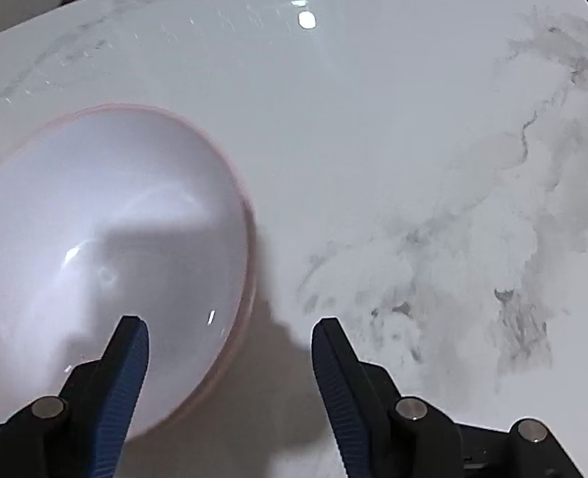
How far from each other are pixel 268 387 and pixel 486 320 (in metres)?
0.12

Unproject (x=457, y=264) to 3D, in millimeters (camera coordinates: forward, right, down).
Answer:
(218, 89, 15)

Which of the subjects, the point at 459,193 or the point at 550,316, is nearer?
the point at 550,316

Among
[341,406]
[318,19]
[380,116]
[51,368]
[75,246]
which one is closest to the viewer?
[341,406]

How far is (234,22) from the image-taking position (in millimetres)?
311

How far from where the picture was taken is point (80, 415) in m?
0.07

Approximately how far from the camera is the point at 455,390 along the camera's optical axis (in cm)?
19.2

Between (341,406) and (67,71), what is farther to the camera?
(67,71)

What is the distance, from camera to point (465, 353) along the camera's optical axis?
199 millimetres

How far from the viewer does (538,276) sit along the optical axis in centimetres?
21.0

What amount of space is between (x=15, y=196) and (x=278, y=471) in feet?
0.61

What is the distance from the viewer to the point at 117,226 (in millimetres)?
221

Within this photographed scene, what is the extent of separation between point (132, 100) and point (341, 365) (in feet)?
0.87

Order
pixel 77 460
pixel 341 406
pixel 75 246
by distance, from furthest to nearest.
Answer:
pixel 75 246 > pixel 341 406 > pixel 77 460

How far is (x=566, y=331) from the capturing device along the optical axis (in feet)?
0.64

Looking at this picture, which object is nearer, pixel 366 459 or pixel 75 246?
pixel 366 459

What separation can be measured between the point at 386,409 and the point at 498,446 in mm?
27

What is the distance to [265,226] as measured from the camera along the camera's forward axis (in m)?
0.24

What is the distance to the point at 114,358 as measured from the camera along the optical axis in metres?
0.09

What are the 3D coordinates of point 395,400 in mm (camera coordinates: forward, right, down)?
(85, 22, 34)

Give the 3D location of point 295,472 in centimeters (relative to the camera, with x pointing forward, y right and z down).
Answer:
(18.3, 0.4, 11.2)

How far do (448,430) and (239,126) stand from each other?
0.23 meters

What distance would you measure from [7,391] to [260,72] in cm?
25.5
